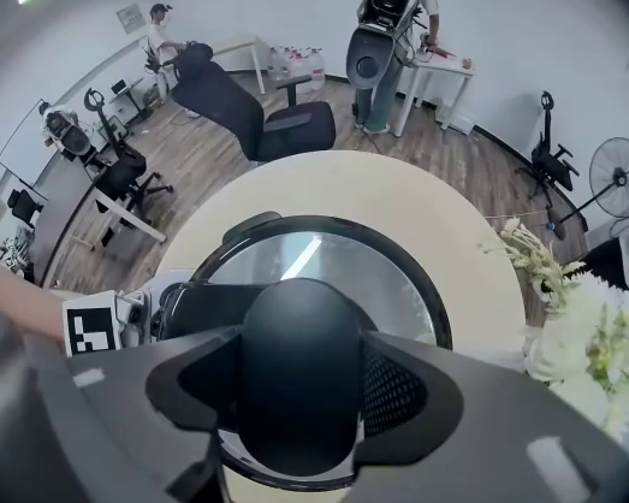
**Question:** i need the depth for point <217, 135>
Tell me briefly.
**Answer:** Point <217, 135> sits about 1.73 m away.

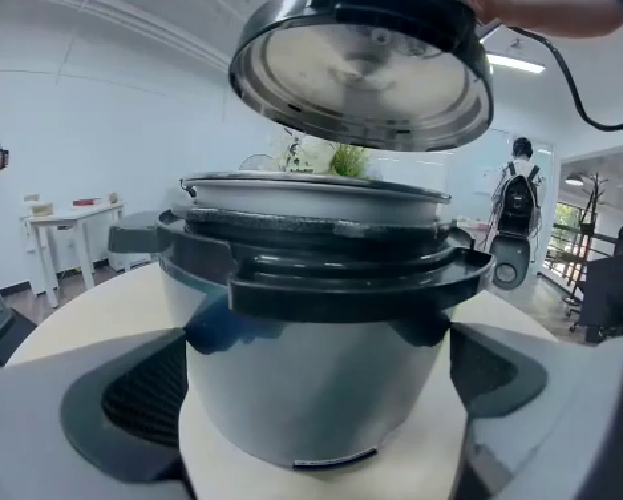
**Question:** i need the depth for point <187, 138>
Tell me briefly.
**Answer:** Point <187, 138> sits about 2.50 m away.

